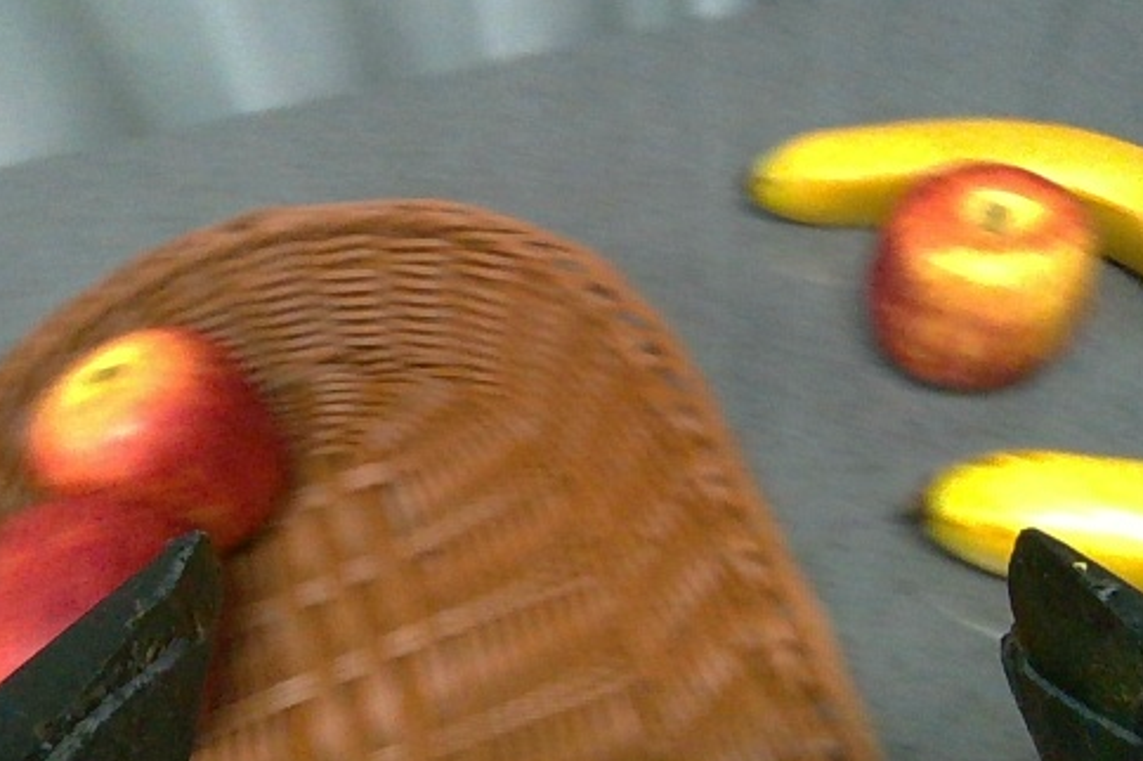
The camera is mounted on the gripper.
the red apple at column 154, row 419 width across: 0.077 m.
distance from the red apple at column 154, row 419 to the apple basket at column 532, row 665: 0.131 m.
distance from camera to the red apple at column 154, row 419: 0.273 m.
